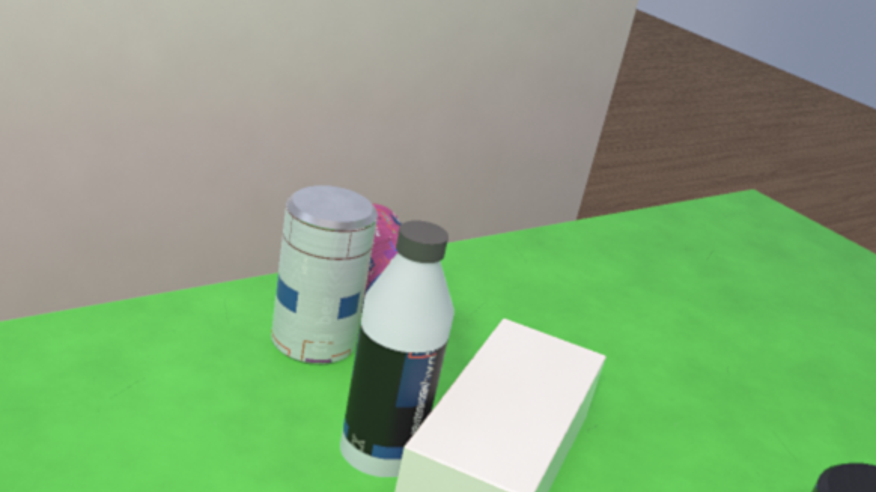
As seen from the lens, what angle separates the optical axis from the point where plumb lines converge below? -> Around 64 deg.
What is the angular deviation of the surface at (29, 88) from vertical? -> Around 0 deg.
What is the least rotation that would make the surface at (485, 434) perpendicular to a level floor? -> Around 90 deg.
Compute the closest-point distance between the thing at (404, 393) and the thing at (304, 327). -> Around 70 mm.
